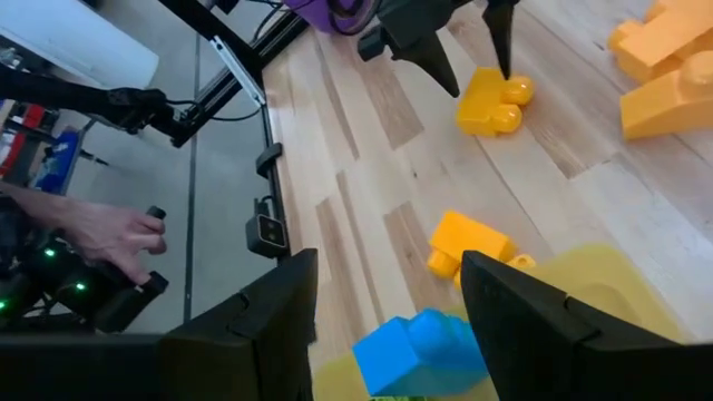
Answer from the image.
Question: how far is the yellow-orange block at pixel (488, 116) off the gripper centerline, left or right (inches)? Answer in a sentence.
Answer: Taken left-right from the claw, the yellow-orange block at pixel (488, 116) is located 4.6 inches right.

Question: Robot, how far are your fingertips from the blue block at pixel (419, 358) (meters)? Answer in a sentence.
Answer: The gap between the jaw tips and the blue block at pixel (419, 358) is about 0.119 meters.

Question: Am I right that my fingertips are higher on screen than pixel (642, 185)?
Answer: No.

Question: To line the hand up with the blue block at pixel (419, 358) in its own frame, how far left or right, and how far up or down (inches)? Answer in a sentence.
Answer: Aligning the claw with the blue block at pixel (419, 358) in the gripper's own frame takes 0.9 inches right and 3.8 inches down.

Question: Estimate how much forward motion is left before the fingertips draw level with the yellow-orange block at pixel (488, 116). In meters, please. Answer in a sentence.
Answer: Ignoring sideways offset, the yellow-orange block at pixel (488, 116) is ahead of the fingertips along the gripper's axis by 0.268 meters.

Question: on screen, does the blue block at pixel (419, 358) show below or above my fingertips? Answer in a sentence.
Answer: The blue block at pixel (419, 358) appears below the fingertips in the picture.

